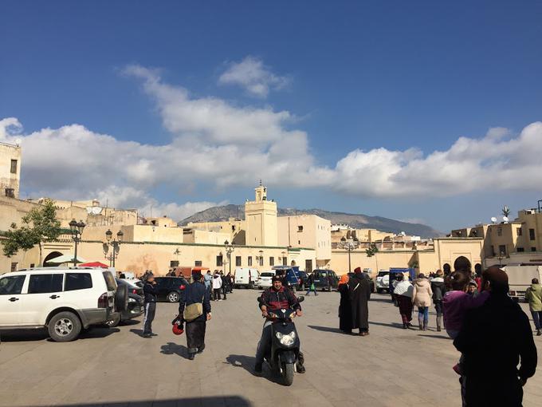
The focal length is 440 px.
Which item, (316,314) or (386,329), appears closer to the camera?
(386,329)

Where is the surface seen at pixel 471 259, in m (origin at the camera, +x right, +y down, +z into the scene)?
(28.40, 7.96, 62.22)

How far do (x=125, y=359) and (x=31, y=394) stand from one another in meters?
2.81

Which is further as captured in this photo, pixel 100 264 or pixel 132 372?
pixel 100 264

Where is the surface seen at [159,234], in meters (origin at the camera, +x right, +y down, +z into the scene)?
(-12.46, 3.44, 49.22)

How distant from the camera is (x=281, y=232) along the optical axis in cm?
7644

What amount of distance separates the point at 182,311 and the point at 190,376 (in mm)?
1852

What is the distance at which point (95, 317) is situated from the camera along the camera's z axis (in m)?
11.4

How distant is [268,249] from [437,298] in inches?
1644

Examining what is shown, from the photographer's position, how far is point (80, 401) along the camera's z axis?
20.7ft

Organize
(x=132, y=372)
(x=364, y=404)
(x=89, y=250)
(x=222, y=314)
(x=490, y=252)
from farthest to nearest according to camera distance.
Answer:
(x=490, y=252) > (x=89, y=250) > (x=222, y=314) > (x=132, y=372) > (x=364, y=404)

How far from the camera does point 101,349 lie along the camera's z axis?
34.4ft

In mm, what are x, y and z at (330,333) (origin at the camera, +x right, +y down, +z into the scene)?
(1771, 3864, 13102)

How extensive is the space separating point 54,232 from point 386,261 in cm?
4742

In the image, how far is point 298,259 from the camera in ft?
205

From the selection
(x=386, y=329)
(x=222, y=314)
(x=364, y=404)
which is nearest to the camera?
(x=364, y=404)

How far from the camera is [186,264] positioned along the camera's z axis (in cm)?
4572

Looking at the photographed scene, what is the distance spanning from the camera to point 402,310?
14.2m

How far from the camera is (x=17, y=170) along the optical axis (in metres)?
51.5

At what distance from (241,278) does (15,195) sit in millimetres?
28089

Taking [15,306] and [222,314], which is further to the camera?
[222,314]

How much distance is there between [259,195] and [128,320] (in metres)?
53.6

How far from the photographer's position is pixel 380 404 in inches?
241
